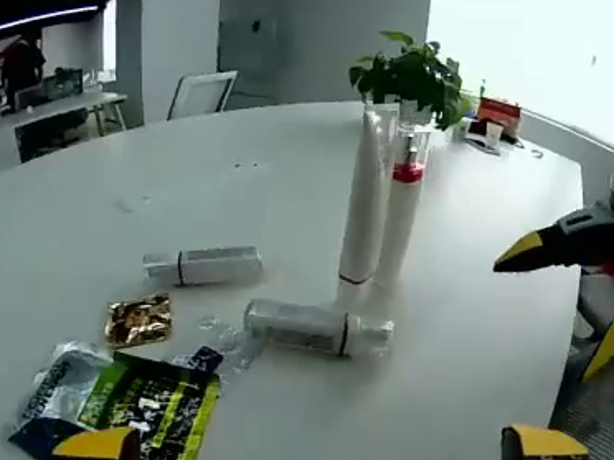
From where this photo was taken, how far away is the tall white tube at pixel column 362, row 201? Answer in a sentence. The distance between the lens and the tall white tube at pixel column 362, row 201 is 0.9 ft.
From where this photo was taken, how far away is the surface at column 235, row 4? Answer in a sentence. The distance between the lens and the surface at column 235, row 4 is 10.3 ft.
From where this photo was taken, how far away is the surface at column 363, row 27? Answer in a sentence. The distance between the lens and the surface at column 363, row 27 is 8.2 ft.
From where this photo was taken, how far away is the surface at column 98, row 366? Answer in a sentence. The distance between the lens and the surface at column 98, row 366 is 0.8 ft.
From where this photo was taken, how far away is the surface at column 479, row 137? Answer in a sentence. The distance between the lens and the surface at column 479, row 137 is 4.2 ft.
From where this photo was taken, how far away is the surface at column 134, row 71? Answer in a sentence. The distance between the lens and the surface at column 134, row 71 is 7.9 ft.
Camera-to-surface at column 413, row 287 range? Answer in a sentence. The camera is separated from the surface at column 413, row 287 by 1.2 ft.
